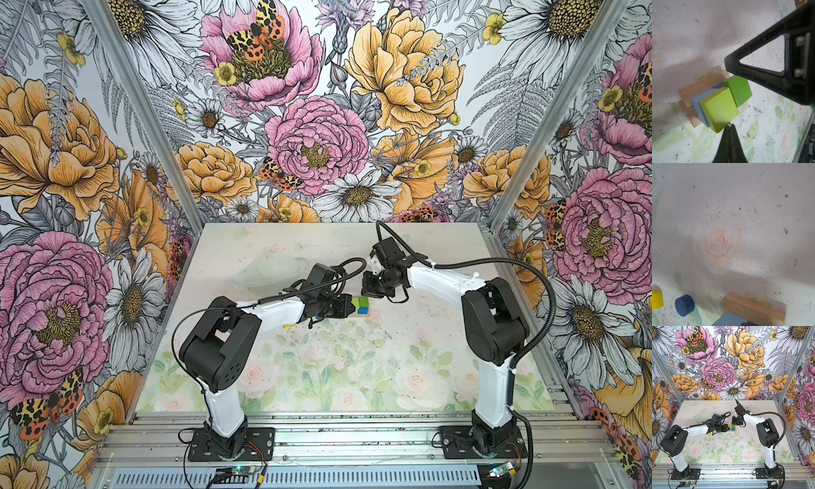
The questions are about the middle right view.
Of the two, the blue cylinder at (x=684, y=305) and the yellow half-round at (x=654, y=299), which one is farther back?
yellow half-round
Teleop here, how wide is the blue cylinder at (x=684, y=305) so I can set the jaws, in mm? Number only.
31
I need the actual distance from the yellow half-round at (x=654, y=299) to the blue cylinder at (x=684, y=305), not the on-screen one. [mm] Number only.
97
